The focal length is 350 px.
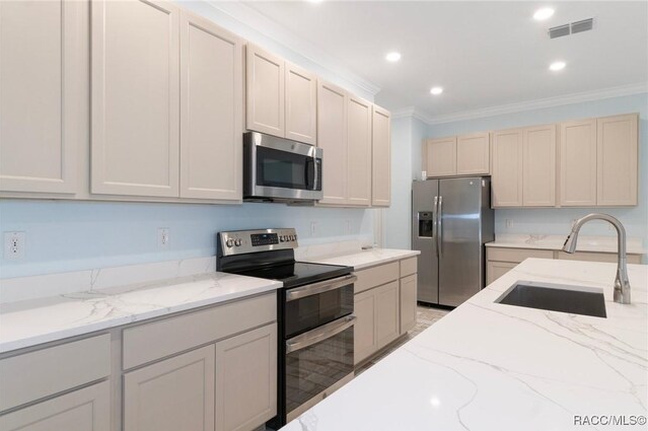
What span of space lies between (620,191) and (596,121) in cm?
84

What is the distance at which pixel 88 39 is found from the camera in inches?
60.7

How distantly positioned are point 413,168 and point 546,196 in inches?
66.2

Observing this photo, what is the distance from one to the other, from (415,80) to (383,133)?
0.80 meters

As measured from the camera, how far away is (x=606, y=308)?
141 cm

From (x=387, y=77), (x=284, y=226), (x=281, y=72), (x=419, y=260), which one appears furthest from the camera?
(x=419, y=260)

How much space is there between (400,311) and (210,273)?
1911mm

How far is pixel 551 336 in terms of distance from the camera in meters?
1.09

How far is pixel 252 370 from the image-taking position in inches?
73.3

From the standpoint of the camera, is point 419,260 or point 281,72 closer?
point 281,72

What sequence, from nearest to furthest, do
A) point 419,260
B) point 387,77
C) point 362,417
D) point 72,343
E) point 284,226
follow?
point 362,417, point 72,343, point 284,226, point 387,77, point 419,260

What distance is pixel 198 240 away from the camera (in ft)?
7.50

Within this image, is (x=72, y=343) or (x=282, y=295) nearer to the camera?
(x=72, y=343)

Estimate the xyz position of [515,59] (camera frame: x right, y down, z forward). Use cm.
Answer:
(185, -150, 340)

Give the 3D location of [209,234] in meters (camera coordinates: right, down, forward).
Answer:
(-0.77, 0.13, 2.35)

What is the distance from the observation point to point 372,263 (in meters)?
2.92

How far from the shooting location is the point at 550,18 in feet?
8.90

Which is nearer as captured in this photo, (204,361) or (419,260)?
(204,361)

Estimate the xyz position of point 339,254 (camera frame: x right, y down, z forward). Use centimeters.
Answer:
(15, 38, 352)

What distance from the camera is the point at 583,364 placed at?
0.88 meters

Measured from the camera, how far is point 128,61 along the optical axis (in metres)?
1.67

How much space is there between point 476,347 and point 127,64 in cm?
186

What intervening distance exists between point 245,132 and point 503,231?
4098mm
